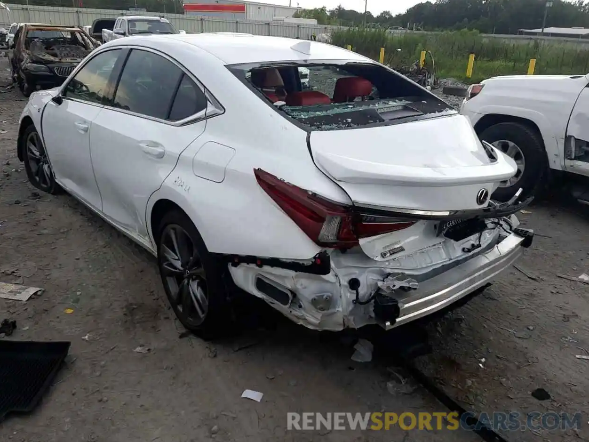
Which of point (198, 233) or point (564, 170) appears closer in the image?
point (198, 233)

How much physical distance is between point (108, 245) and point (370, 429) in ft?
9.40

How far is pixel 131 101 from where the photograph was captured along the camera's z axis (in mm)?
3546

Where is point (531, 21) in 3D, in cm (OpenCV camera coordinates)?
(2892, -2430, 6114)

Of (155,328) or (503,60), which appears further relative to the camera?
(503,60)

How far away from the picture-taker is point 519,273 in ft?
13.8

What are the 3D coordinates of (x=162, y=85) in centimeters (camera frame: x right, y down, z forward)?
(-87, -89, 329)

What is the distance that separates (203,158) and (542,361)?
2395 millimetres

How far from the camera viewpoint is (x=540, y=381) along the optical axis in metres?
2.92

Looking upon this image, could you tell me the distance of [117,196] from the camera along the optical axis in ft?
12.0

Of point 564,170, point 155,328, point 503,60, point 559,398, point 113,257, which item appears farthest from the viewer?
point 503,60

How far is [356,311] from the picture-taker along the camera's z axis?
2.35 meters

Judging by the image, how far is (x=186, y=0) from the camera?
5716 cm

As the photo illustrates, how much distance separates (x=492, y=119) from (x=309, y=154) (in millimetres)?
4298

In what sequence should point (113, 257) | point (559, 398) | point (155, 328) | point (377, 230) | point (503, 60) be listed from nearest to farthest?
point (377, 230), point (559, 398), point (155, 328), point (113, 257), point (503, 60)

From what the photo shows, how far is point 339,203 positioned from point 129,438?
1533mm

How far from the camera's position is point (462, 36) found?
2126 centimetres

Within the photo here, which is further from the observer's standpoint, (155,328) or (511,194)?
(511,194)

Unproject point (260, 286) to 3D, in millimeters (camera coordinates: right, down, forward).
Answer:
(-174, 334, 2563)

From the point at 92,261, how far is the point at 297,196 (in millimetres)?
2512

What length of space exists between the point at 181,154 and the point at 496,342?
233 cm

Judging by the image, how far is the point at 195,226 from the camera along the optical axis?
277cm

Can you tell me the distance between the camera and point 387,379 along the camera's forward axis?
2.89m
